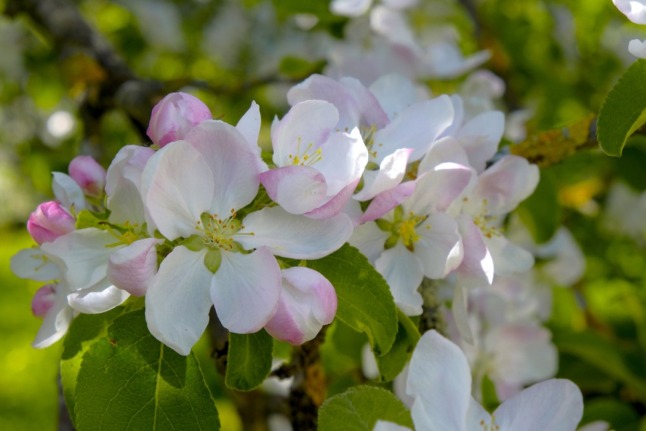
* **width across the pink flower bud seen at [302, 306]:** 1.5 centimeters
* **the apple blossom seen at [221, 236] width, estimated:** 4.2 centimeters
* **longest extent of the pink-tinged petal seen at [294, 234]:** 2.3 centimeters
